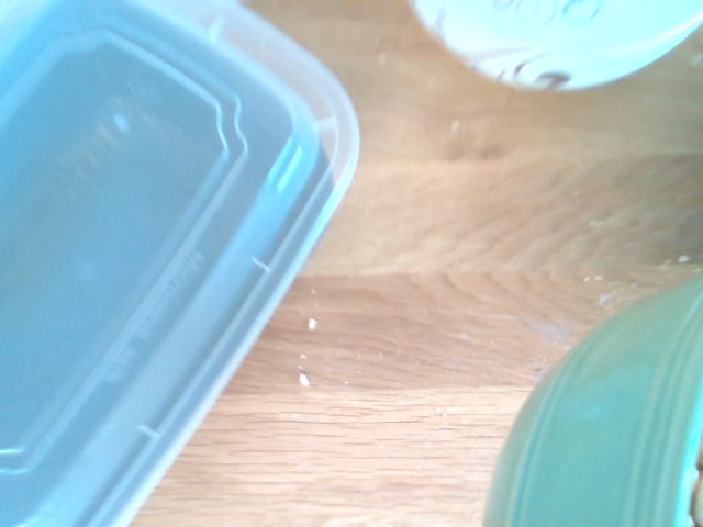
Query: Taking depth into account, what's the distance between the surface at (259,256) and the surface at (188,340) in mm?
Result: The surface at (259,256) and the surface at (188,340) are 37 millimeters apart.
Query: Determine whether the surface at (151,359) or the surface at (348,481) is closer to the camera.
Result: When the surface at (151,359) and the surface at (348,481) are compared by distance to the camera, the closer is the surface at (151,359).
Query: i need the depth for the surface at (188,340)
In mm, please.
Result: From where the picture was taken, the surface at (188,340) is about 224 millimeters away.
